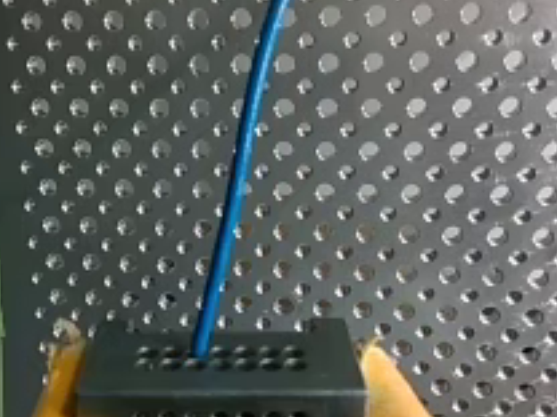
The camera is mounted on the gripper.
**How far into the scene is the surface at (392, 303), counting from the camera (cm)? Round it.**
approx. 40cm

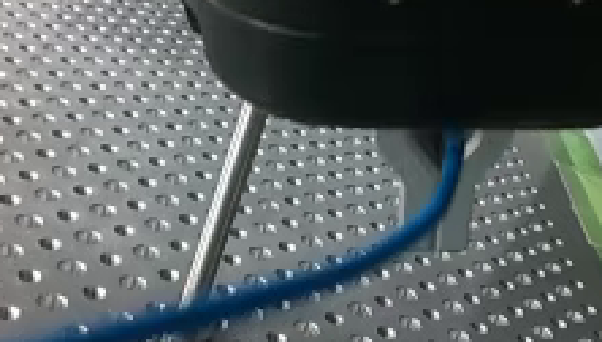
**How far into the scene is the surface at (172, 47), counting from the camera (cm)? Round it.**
approx. 49cm

